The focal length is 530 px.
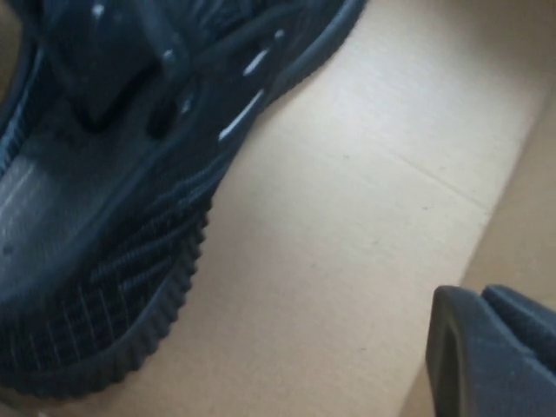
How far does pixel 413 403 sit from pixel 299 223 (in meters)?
0.086

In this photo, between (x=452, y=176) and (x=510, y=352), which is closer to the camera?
(x=510, y=352)

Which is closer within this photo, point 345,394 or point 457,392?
point 457,392

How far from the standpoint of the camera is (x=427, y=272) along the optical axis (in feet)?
0.749

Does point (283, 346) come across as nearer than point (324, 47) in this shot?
Yes

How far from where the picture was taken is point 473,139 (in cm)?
24.8

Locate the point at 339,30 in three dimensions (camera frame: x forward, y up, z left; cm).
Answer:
(25.2, 9.0, -3.1)

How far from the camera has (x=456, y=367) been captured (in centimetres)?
7.9

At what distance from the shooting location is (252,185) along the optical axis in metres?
0.231

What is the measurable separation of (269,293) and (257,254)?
1.7 cm

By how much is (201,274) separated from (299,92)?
0.096 meters

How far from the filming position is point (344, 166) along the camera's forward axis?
23.7 cm

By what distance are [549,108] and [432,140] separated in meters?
0.061

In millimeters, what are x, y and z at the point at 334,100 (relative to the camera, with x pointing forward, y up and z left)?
(246, 56, -28)

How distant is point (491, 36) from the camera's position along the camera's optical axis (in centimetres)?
26.4

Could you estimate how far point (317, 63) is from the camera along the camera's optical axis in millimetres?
248

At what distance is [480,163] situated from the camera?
0.245 m

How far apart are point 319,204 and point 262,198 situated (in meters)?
0.025

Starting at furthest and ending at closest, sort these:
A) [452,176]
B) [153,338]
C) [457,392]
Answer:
[452,176] → [153,338] → [457,392]

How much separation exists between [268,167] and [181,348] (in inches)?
3.36

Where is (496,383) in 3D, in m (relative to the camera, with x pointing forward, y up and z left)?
(0.072, -0.022, -0.030)

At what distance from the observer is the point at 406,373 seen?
0.708ft

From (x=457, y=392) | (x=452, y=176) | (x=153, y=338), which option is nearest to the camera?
(x=457, y=392)
